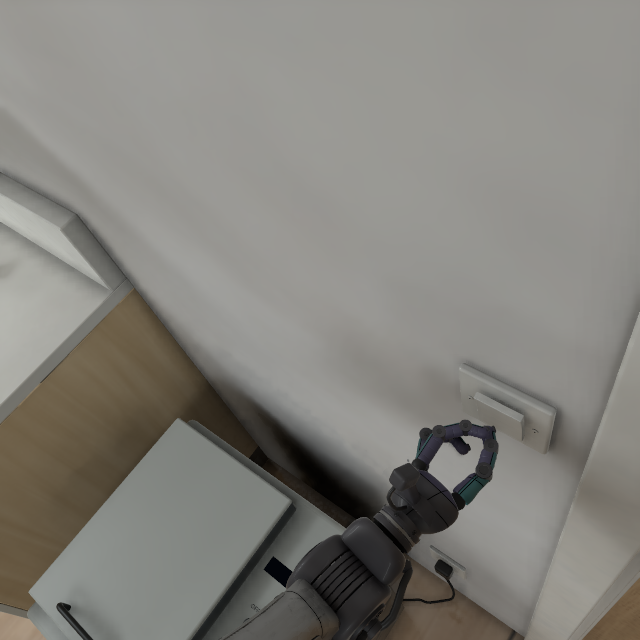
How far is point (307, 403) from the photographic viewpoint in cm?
100.3

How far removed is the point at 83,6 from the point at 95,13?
0.51 inches

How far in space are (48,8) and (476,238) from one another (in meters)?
0.406

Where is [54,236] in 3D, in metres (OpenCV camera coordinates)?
(-0.456, -0.143, 1.043)

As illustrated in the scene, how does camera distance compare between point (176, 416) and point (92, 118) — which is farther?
point (176, 416)

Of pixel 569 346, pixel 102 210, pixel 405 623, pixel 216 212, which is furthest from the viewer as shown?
pixel 405 623

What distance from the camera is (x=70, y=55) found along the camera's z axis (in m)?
0.550

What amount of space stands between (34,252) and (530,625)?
1.209 meters

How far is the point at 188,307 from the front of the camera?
1008 millimetres

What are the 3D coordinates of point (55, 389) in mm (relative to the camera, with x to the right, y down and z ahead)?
(-477, 125, 1096)

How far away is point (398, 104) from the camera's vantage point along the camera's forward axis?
336 millimetres

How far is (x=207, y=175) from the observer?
22.21 inches

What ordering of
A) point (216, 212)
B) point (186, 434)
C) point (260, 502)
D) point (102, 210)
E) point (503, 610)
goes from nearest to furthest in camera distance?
point (216, 212)
point (102, 210)
point (260, 502)
point (186, 434)
point (503, 610)

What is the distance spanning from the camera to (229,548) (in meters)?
0.995

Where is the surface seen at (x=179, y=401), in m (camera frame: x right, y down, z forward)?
(-0.321, 0.186, 1.391)

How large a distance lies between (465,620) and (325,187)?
1373 mm

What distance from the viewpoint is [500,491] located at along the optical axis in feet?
2.405

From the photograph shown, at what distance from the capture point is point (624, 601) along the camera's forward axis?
94.0 cm

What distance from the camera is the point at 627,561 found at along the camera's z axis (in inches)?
23.08

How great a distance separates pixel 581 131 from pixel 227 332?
75.4cm

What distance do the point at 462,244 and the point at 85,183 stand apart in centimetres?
61.4

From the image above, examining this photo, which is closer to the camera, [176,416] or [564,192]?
[564,192]

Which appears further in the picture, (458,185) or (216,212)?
(216,212)
